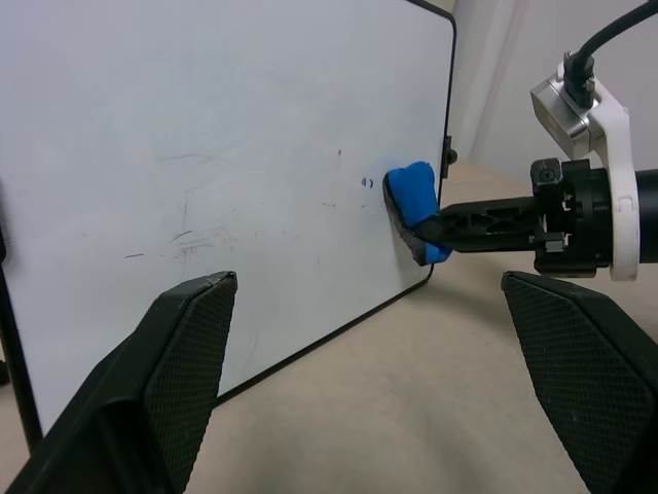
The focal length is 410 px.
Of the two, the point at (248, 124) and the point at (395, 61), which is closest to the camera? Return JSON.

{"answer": "point at (248, 124)"}

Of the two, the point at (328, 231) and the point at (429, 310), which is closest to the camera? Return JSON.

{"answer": "point at (328, 231)"}

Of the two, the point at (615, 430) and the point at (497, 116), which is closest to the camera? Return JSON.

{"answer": "point at (615, 430)"}

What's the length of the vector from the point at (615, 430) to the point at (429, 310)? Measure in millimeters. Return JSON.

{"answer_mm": 231}

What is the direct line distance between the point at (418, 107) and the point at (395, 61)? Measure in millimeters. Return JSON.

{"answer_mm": 39}

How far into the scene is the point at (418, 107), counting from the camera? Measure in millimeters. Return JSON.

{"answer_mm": 266}

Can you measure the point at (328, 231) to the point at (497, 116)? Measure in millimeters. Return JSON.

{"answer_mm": 698}

